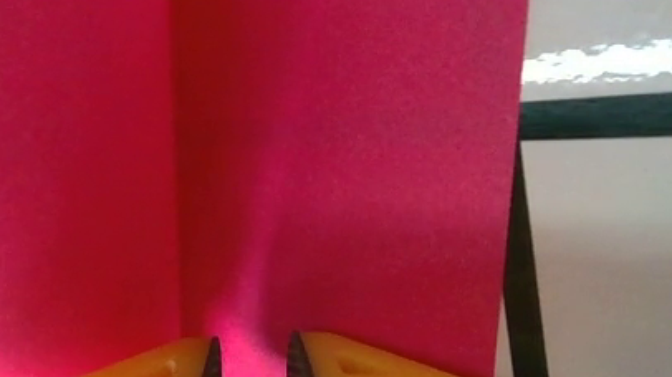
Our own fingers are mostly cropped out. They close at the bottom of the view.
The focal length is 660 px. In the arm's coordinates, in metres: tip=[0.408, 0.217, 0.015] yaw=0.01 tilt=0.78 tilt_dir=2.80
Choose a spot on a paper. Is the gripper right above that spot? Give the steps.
Paper: pixel (341, 37)
Where the gripper would land: (268, 362)
Gap right in the picture ≈ 0.011 m
Gap up in the picture ≈ 0.047 m
Picture right, in the arm's axes = (cos(yaw), sin(yaw)) = (cos(0.01), sin(0.01)) = (1.000, 0.010)
Picture up, in the arm's axes = (-sin(yaw), cos(yaw)) = (-0.010, 1.000)
Move = gap right × picture right + gap up × picture up = 0.011 × (1.000, 0.010) + 0.047 × (-0.010, 1.000) = (0.011, 0.047) m
Goal = tip + move = (0.408, 0.217) + (0.011, 0.047) = (0.419, 0.264) m
Length of the move = √(0.011² + 0.047²) = 0.048 m
Lined up (within 0.02 m)? 0.048 ≥ 0.02, so no
